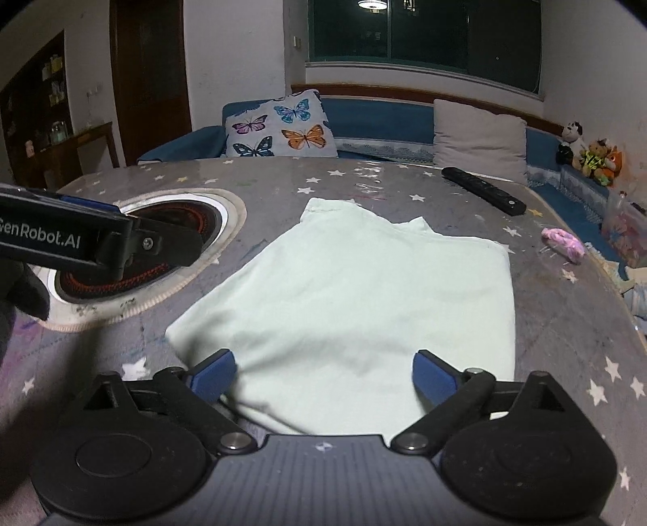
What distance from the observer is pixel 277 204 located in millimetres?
371

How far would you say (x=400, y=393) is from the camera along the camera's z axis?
0.147 meters

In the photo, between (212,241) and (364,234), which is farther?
(212,241)

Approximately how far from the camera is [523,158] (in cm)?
136.5

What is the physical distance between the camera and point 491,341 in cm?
16.4

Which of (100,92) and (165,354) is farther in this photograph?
(100,92)

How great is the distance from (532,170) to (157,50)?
9.444 ft

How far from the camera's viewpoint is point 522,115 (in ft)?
5.467

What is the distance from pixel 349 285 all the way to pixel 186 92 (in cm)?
238.3

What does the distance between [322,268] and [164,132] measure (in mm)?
2580

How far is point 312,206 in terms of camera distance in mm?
290

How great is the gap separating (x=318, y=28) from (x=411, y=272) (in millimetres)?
2738

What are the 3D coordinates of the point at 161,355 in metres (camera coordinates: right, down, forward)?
(-0.111, 0.051, 0.182)

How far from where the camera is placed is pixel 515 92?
1.741m

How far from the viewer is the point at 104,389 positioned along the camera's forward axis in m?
0.068

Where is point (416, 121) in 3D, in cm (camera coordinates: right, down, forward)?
(54.9, -93.6, 154.1)

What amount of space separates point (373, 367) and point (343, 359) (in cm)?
1.7

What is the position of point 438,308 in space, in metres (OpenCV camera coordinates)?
(0.075, 0.018, 0.187)

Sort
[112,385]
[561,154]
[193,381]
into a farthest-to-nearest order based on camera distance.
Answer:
1. [561,154]
2. [193,381]
3. [112,385]

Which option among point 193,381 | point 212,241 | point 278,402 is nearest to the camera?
point 193,381

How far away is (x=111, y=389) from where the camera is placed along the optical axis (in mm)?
68

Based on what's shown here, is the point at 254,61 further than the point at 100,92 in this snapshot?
No

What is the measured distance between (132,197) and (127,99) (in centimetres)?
246.1
